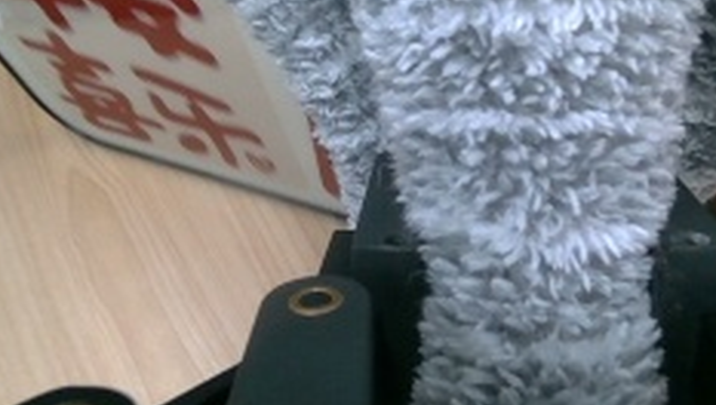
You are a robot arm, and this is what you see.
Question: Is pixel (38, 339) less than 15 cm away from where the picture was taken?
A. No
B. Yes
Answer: A

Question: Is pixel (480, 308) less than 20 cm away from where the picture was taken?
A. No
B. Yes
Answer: B

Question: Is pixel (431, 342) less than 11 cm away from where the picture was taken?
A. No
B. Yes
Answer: B

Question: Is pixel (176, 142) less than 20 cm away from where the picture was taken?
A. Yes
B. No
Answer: B

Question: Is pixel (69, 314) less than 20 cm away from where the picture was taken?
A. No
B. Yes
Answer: A

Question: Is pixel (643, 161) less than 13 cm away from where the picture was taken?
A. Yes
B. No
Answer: A

